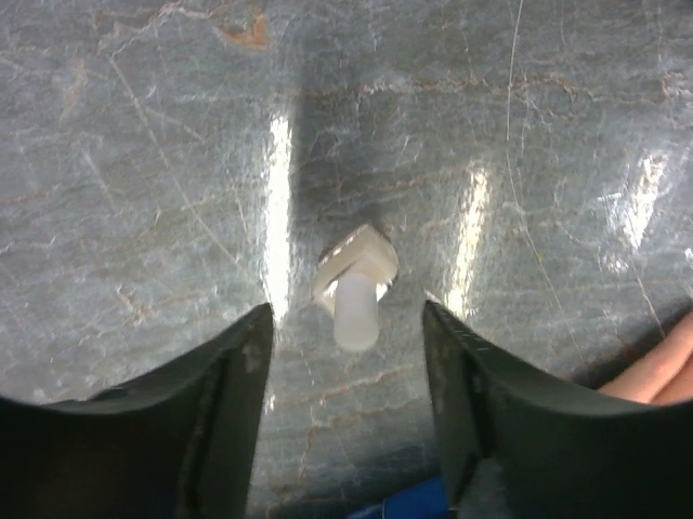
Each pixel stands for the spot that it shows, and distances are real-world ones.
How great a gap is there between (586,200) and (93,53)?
0.717 feet

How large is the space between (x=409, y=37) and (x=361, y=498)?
0.852 feet

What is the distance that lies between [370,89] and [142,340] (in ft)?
0.56

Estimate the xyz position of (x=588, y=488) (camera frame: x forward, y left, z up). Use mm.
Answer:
(52, -29, -28)

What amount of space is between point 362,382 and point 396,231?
3.45 inches

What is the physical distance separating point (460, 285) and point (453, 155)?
0.06 m

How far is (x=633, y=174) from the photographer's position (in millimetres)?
186

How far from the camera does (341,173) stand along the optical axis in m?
0.19

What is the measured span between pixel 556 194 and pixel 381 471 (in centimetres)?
18.8

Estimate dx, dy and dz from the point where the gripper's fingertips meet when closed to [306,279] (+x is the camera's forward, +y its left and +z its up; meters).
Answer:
(0.058, 0.021, 0.010)

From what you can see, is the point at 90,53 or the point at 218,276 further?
the point at 218,276

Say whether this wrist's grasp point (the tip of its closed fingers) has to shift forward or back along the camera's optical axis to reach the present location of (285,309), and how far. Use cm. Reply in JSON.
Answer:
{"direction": "forward", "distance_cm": 6.4}

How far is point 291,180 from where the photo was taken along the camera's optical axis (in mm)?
188

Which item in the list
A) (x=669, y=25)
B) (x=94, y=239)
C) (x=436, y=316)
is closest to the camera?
(x=436, y=316)

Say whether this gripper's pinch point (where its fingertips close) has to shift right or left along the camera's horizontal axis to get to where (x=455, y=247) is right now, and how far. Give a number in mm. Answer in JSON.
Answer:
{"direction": "right", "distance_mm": 50}

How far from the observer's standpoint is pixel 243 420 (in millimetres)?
108

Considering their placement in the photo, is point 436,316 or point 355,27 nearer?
point 436,316

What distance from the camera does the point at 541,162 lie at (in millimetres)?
185

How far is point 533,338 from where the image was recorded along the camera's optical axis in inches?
8.64

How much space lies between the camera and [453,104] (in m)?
0.17

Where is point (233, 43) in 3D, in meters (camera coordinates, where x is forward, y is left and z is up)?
(0.167, 0.048, 0.087)

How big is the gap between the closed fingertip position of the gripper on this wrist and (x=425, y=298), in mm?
72

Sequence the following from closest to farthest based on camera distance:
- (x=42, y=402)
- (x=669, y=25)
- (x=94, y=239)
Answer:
(x=669, y=25), (x=94, y=239), (x=42, y=402)

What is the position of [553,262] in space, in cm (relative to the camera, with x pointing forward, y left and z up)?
(20.3, -9.6, -0.1)

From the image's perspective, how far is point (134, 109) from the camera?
0.581 ft

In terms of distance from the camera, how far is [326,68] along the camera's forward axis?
17.1 centimetres

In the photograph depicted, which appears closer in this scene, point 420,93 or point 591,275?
point 420,93
